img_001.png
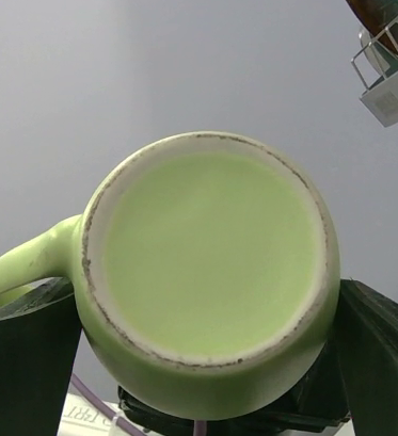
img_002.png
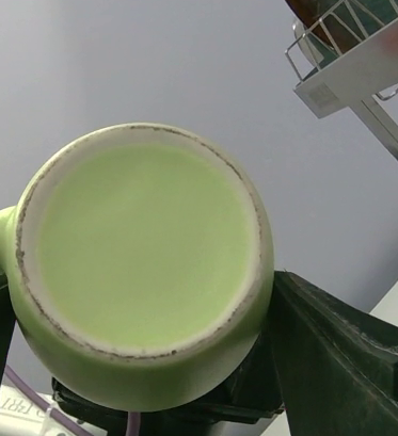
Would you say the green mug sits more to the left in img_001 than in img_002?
no
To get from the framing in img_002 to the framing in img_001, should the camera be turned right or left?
left
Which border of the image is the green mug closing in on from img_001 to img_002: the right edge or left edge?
left edge
